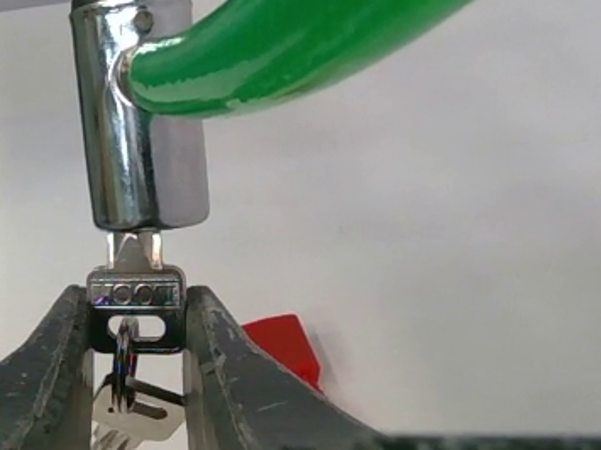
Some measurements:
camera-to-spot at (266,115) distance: 50.8 cm
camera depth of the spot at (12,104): 50.4 cm
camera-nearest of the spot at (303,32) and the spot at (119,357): the spot at (303,32)
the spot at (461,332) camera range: 37.5 cm
